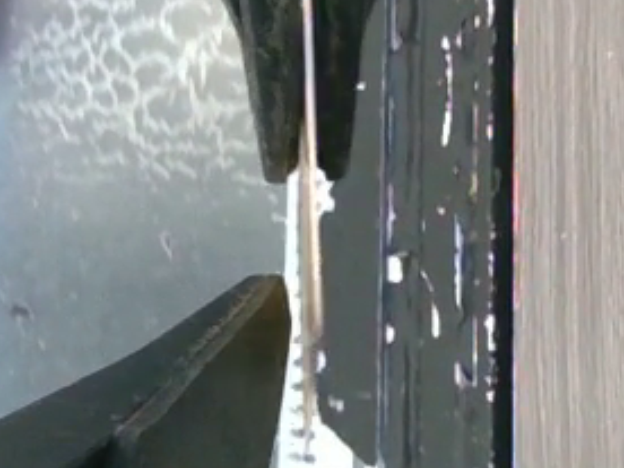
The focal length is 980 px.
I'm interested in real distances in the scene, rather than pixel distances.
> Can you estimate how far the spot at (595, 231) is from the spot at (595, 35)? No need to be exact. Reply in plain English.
I get 8 cm.
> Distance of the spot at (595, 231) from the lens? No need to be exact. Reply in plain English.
Approximately 38 cm.
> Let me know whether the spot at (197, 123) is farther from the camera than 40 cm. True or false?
true
